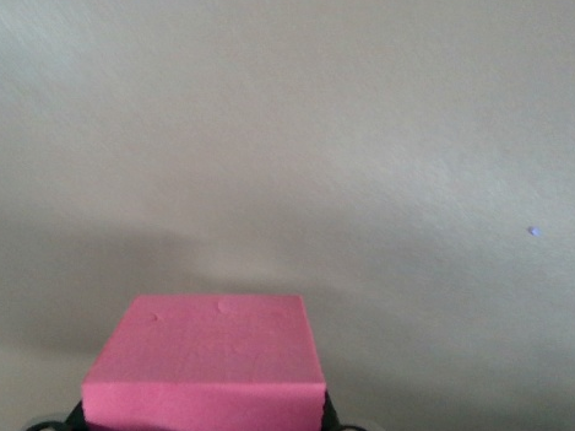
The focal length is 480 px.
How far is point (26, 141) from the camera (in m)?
0.220
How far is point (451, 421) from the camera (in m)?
0.267
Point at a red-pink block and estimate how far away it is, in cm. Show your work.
Location: (204, 388)
Edge pixels: (83, 405), (323, 405)
Span in pixels = 323 - 83 = 240 px
Actual span ≈ 5.8 cm
Distance from the camera = focal length · actual span / span in pixels = 480 · 5.8 / 240 = 11.6 cm
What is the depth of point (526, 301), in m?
0.257
